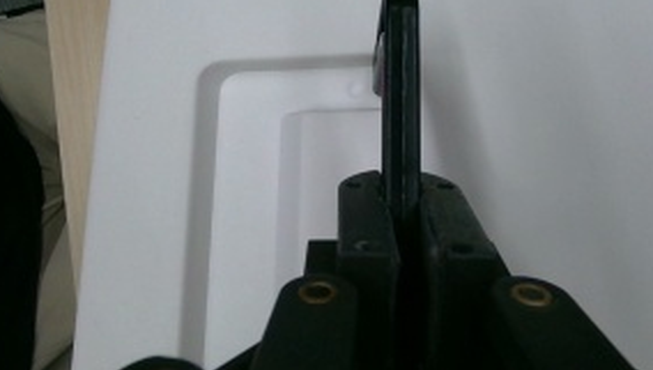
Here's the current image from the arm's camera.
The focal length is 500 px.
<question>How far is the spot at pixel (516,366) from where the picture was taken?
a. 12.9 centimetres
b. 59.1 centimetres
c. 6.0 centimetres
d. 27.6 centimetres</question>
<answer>c.</answer>
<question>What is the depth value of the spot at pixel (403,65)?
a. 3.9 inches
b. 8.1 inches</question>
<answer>a.</answer>
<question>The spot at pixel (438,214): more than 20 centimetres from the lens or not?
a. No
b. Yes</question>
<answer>a.</answer>
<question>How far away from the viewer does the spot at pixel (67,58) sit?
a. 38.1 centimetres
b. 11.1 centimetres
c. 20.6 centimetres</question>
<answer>a.</answer>
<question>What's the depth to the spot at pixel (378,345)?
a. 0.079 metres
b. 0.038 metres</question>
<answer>a.</answer>
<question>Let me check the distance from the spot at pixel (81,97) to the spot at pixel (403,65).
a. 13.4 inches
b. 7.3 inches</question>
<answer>a.</answer>
